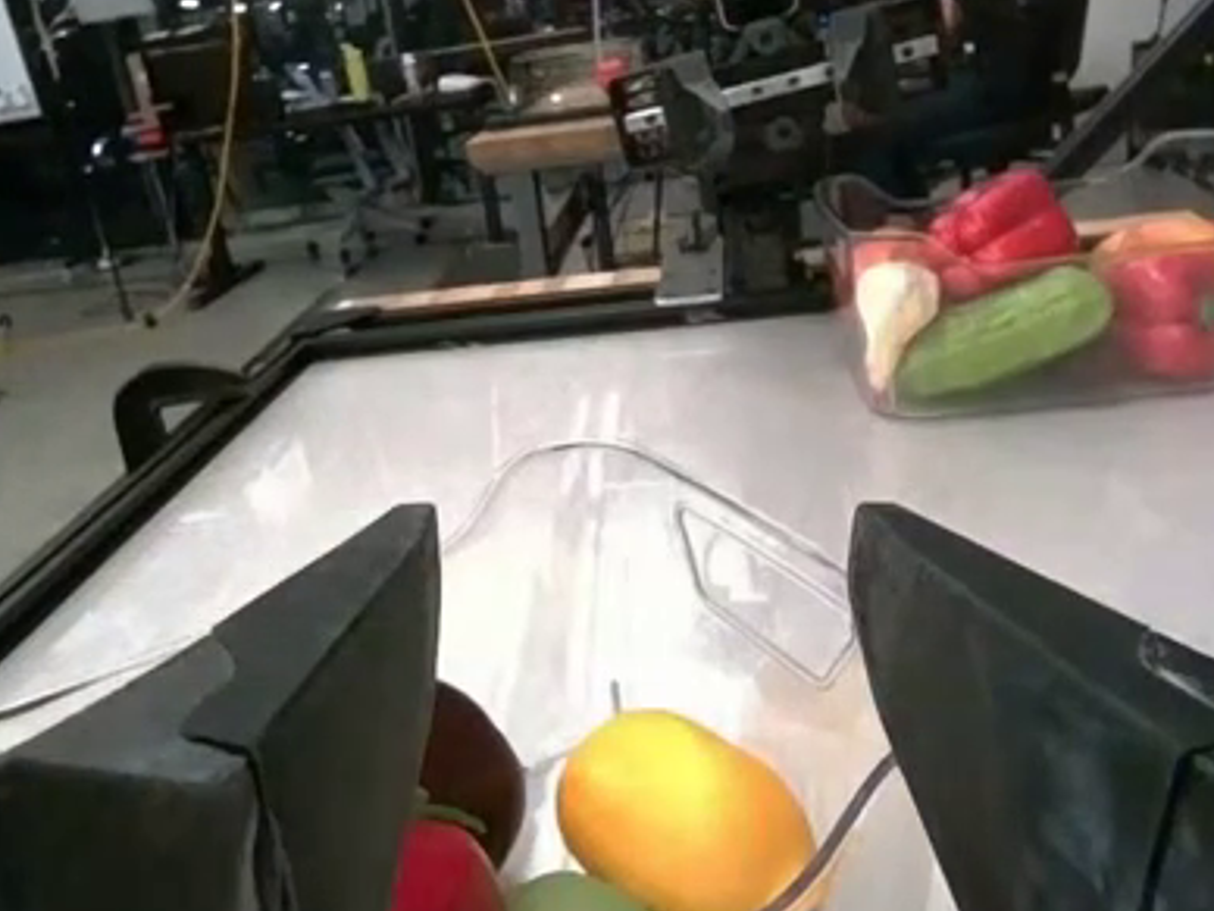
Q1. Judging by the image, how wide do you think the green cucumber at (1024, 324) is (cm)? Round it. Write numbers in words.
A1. Four centimetres

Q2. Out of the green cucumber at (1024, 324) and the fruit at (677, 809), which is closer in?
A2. The fruit

